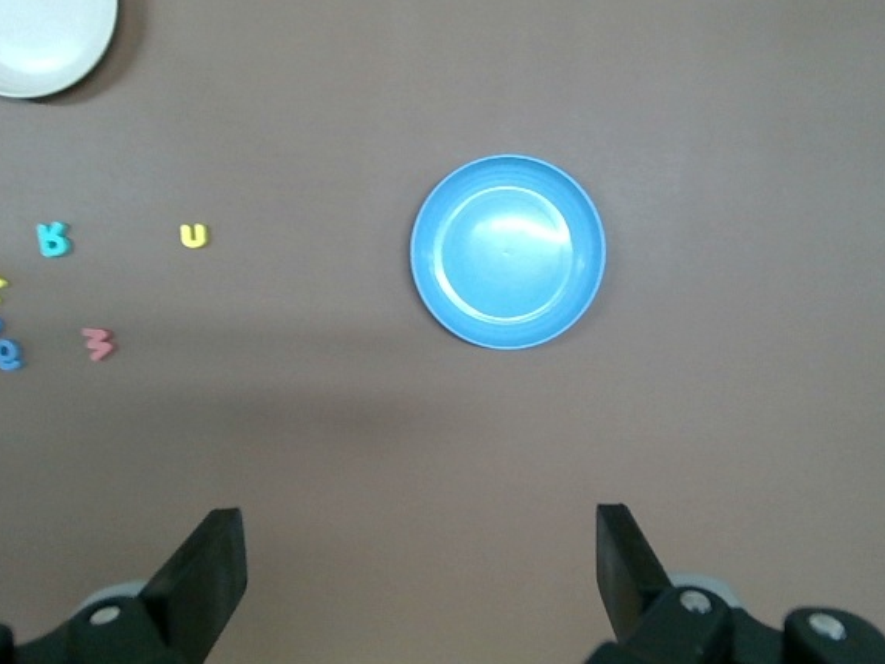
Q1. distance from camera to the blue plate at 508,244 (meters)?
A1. I'd estimate 0.625 m.

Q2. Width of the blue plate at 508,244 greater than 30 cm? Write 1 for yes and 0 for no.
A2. 0

